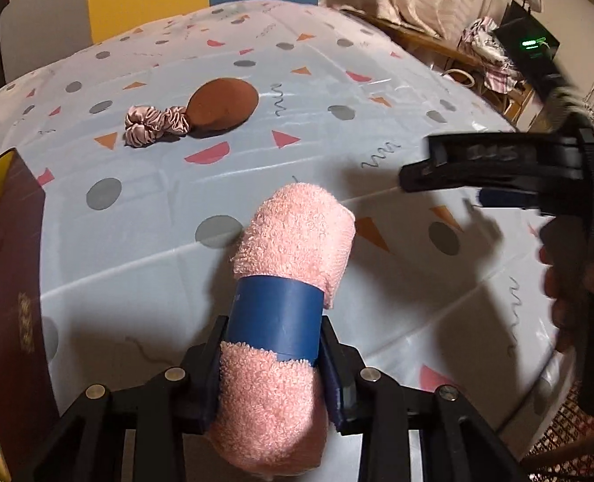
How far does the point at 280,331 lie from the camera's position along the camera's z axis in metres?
0.089

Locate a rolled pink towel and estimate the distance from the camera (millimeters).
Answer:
(278,384), 78 millimeters

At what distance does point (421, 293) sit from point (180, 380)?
0.485 feet

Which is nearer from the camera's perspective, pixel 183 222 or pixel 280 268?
pixel 280 268

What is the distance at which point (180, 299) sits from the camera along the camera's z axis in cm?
13.3

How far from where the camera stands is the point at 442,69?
842 millimetres

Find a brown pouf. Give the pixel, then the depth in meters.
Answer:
(225, 104), 0.197 meters

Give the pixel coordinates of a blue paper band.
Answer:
(278,322)

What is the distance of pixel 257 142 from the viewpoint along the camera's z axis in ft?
0.707

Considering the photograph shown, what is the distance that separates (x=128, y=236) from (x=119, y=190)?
46 millimetres

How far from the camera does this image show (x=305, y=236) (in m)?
0.110

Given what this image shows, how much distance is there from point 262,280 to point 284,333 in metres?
0.022

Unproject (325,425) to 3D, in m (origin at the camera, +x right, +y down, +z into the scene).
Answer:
(0.012, 0.065, 0.079)

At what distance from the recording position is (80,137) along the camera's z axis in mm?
194

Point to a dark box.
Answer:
(20,296)

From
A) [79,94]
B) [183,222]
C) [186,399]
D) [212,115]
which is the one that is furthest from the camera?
[79,94]

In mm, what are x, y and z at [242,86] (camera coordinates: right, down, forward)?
(-45, -137, 208)

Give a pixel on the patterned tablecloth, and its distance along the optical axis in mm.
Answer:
[366,89], 311 mm

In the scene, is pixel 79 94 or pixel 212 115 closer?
pixel 212 115

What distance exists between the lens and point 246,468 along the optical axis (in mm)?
66

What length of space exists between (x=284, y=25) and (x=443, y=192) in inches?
16.96

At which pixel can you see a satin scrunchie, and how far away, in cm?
(157, 124), 18.5 cm

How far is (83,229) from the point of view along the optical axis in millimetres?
143
